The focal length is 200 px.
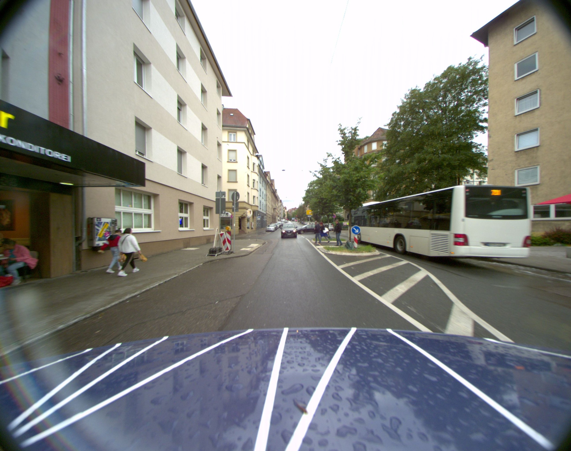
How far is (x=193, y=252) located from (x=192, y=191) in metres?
4.80

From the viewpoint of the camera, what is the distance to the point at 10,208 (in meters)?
6.47

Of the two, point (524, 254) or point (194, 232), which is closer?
point (524, 254)

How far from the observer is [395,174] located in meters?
21.7

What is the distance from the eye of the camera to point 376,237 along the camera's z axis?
42.2ft

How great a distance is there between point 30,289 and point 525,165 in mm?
27256

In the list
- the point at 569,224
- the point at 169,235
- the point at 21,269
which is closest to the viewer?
the point at 21,269

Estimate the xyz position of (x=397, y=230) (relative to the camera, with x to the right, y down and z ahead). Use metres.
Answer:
(5.72, 0.13, 10.38)

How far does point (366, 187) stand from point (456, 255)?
4.65 meters

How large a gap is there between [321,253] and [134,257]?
815 cm

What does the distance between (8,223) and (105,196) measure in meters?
2.61

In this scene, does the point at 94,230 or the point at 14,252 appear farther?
the point at 94,230

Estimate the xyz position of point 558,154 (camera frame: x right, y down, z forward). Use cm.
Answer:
(1833, -491, 1349)

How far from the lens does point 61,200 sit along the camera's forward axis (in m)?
6.38

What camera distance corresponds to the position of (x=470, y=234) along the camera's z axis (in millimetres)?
6390

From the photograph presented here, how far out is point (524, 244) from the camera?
633 centimetres

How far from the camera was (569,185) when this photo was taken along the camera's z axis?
13114 millimetres

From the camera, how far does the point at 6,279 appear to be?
527 centimetres

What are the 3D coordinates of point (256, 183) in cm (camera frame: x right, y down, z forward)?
(-581, -854, 3831)

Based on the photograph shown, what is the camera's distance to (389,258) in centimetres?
957

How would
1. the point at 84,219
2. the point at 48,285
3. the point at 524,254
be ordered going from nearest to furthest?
the point at 48,285 → the point at 524,254 → the point at 84,219

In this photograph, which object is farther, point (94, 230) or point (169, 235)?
point (169, 235)

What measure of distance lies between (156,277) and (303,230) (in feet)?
78.2
